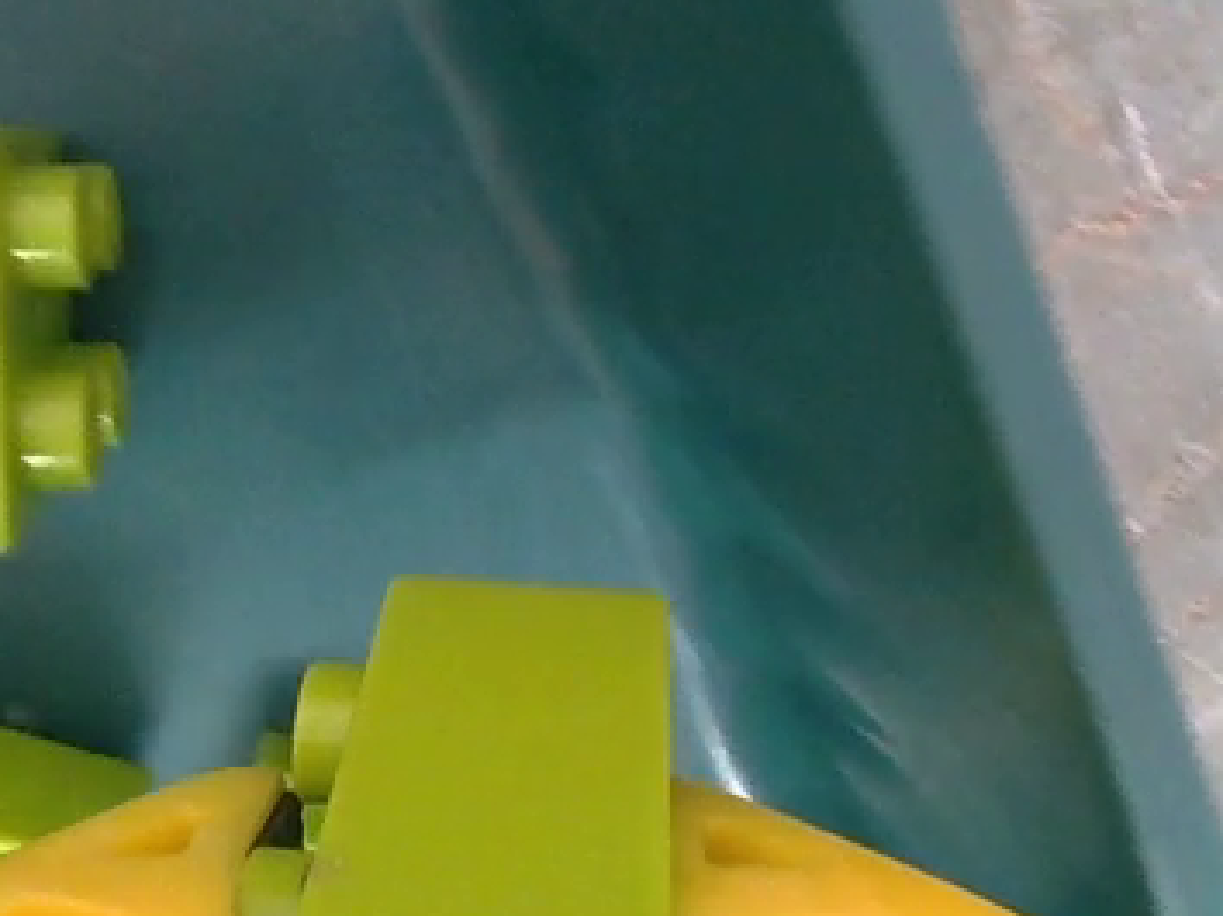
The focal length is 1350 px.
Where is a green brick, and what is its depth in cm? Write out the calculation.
Pixel: (481, 838)
Edges: (305, 879), (671, 879)
Size in the image = 671 − 305 = 366 px
True size ≈ 1.9 cm
Depth = focal length × true size ÷ size in the image = 1350 × 1.9 ÷ 366 = 7.0 cm
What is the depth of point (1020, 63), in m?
0.14
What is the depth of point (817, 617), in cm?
13.6
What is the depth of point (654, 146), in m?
0.12
